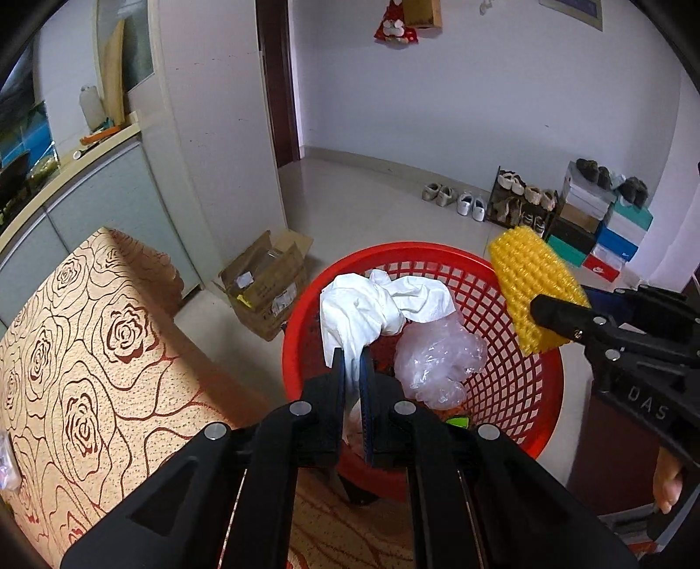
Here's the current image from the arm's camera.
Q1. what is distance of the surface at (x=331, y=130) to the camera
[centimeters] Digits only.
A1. 179.6

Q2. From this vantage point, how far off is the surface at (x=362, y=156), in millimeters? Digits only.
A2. 1822

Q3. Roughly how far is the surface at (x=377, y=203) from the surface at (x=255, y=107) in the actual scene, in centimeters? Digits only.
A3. 99.4

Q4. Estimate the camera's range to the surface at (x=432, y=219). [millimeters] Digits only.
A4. 1409

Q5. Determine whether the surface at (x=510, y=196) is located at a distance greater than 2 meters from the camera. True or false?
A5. False.

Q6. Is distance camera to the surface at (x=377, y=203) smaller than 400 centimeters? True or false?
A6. True.

